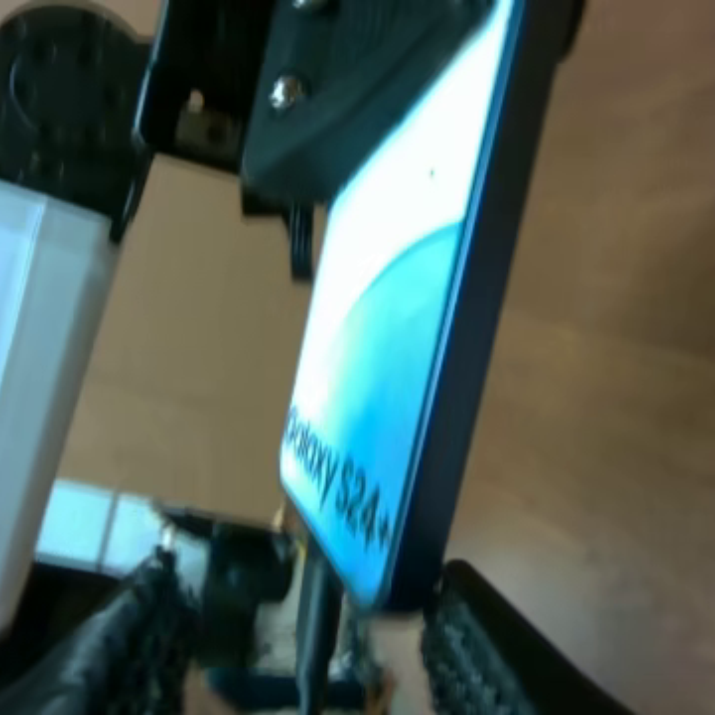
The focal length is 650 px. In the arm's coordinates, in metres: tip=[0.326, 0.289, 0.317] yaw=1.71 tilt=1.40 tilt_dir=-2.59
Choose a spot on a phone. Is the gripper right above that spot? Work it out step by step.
Phone: at (428, 207)
Spot straight below the gripper: (349, 595)
Gap right in the image ≈ 0.037 m
Gap up in the image ≈ 0.047 m
Image right, in the arm's axes = (cos(yaw), sin(yaw)) = (cos(1.71), sin(1.71)) = (-0.139, 0.990)
Image up, in the arm's axes = (-sin(yaw), cos(yaw)) = (-0.990, -0.139)
Move = gap right × image right + gap up × image up = 0.037 × (-0.139, 0.990) + 0.047 × (-0.990, -0.139) = (-0.052, 0.030) m
Goal = tip + move = (0.326, 0.289) + (-0.052, 0.030) = (0.274, 0.319) m
Distance to move = √((-0.052)² + 0.030²) = 0.060 m
Lined up (within 0.02 m)? 0.060 ≥ 0.02, so no
